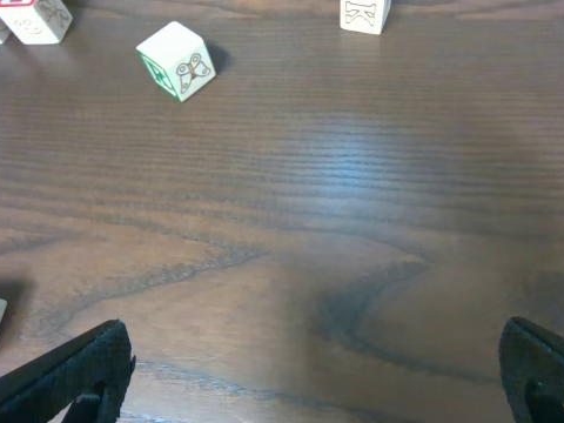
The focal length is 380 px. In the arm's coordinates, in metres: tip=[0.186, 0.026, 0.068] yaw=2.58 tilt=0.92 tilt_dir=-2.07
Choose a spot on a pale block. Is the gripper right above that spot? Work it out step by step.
Pale block: at (37, 18)
Going straight down, the gripper lands at: (322, 376)
Offset right in the picture ~ -0.192 m
Offset up in the picture ~ 0.221 m
Picture right, in the arm's axes = (cos(yaw), sin(yaw)) = (cos(2.58), sin(2.58)) = (-0.846, 0.533)
Picture up, in the arm's axes = (-sin(yaw), cos(yaw)) = (-0.533, -0.846)
Move = offset right * picture right + offset up * picture up = -0.192 * (-0.846, 0.533) + 0.221 * (-0.533, -0.846) = (0.045, -0.289) m
New position = tip + move = (0.186, 0.026) + (0.045, -0.289) = (0.231, -0.263) m
Length of the move = sqrt(0.045**2 + (-0.289)**2) = 0.292 m
Lined up (within 0.02 m)? 0.292 >= 0.02, so no
